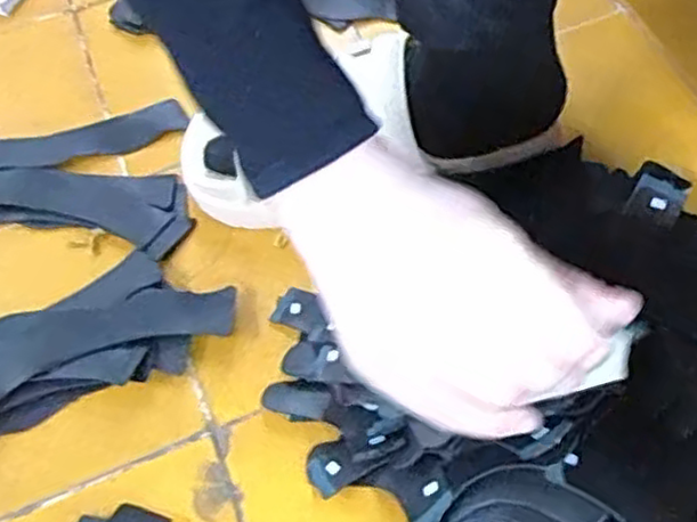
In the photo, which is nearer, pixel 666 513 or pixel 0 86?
pixel 666 513

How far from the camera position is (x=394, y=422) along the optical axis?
412mm

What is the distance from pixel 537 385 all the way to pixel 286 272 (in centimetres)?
26.7

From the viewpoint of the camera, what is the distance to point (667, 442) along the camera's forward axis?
0.393m

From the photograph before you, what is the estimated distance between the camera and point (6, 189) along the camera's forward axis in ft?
1.842

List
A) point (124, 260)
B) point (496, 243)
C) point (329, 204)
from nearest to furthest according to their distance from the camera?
point (496, 243) → point (329, 204) → point (124, 260)

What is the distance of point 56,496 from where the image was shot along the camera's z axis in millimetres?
451

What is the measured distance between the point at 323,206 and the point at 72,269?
28.8cm

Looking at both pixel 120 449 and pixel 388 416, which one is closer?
pixel 388 416

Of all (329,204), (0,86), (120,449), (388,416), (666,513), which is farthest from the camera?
(0,86)

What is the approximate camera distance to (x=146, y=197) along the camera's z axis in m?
0.546

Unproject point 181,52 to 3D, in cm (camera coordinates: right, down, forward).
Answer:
(-6.3, -8.0, 30.5)

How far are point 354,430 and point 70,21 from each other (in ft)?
1.432

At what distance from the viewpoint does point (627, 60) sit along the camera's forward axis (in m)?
0.592

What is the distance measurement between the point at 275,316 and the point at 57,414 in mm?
139

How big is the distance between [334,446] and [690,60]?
16.59 inches

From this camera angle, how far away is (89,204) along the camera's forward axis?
55.1 centimetres

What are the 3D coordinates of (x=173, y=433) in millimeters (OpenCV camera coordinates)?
(-100, 100, 464)

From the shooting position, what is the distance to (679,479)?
38.2cm

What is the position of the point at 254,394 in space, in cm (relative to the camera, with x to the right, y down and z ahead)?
(-5.5, 8.0, 47.2)

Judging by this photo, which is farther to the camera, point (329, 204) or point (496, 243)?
point (329, 204)

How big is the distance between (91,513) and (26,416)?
74 millimetres

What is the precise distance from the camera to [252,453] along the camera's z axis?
452 mm
